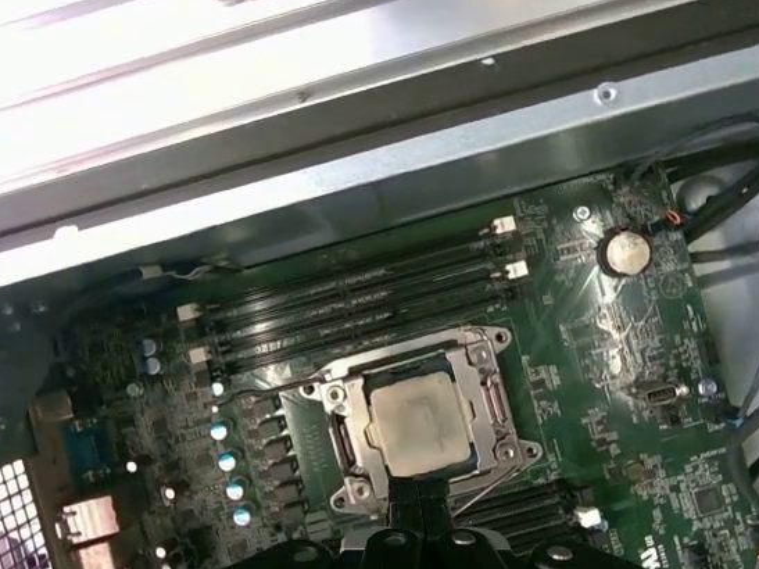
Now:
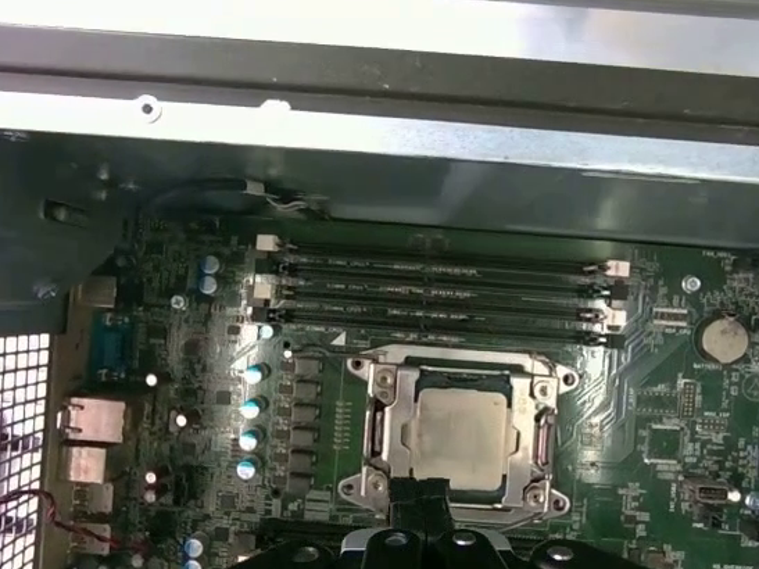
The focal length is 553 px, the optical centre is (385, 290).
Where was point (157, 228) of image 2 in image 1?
[93, 331]
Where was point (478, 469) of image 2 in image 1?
[446, 446]
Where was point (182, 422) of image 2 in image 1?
[171, 494]
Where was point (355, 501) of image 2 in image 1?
[350, 511]
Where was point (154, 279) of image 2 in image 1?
[107, 377]
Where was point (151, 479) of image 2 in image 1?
[162, 553]
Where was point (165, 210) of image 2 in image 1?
[94, 312]
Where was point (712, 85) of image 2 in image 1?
[408, 88]
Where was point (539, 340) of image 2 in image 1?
[462, 312]
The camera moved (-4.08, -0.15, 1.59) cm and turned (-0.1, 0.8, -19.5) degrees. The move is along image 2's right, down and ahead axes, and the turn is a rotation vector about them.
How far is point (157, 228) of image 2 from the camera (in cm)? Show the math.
In image 1: (93, 331)
Lens distortion: small
With the camera's turn undone = (93, 331) rotated by (0.1, -0.8, 19.5) degrees = (86, 228)
Shift in x = 86 − 157 = -71 px
Pixels from centre = 86 − 385 = -299 px
Depth = (focal length × move right − pixels from centre × move ahead) / shift = (553 × (-4.08) − (-299) × 1.59) / (-71) = (-2256.24 − (-475.41)) / (-71) = -1780.83 / (-71) = 25.1 cm
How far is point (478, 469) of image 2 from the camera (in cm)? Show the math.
In image 1: (446, 446)
Lens distortion: small
With the camera's turn undone = (446, 446) rotated by (0.1, -0.8, 19.5) degrees = (383, 455)
Shift in x = 383 − 478 = -95 px
Pixels from centre = 383 − 385 = -2 px
Depth = (focal length × move right − pixels from centre × move ahead) / shift = (553 × (-4.08) − (-2) × 1.59) / (-95) = (-2256.24 − (-3.18)) / (-95) = -2253.06 / (-95) = 23.7 cm
